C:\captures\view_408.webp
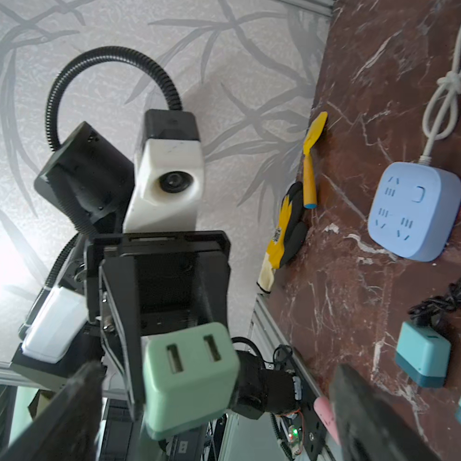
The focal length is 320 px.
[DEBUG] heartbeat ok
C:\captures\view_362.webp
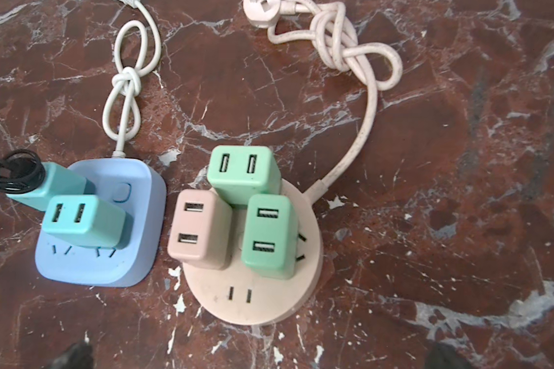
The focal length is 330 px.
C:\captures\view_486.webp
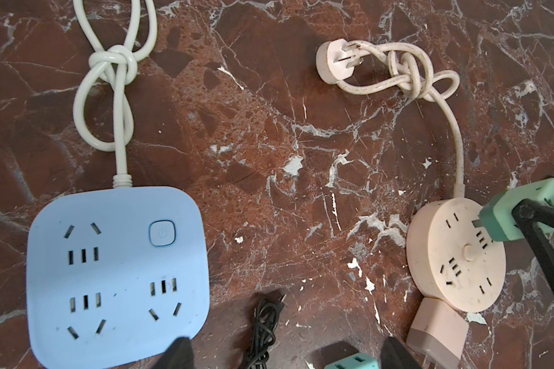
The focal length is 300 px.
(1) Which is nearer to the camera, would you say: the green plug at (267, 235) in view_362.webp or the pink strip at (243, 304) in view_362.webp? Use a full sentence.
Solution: Between the green plug at (267, 235) in view_362.webp and the pink strip at (243, 304) in view_362.webp, the one closer to the camera is the green plug.
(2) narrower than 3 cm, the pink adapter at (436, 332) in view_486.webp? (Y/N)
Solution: N
